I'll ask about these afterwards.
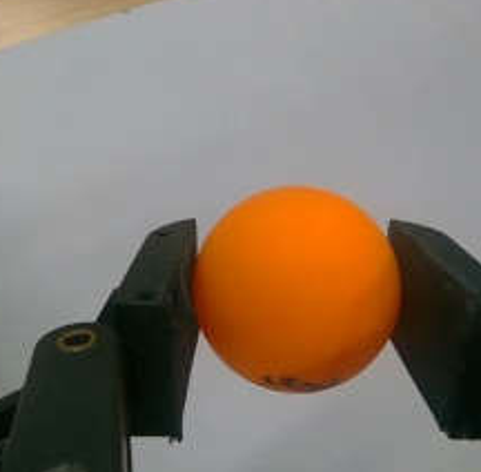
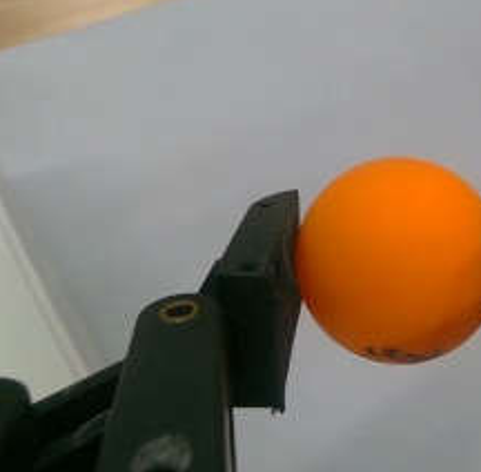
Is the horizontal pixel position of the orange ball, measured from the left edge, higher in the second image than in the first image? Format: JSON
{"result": "yes"}
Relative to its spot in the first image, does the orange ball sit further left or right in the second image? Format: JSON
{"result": "right"}
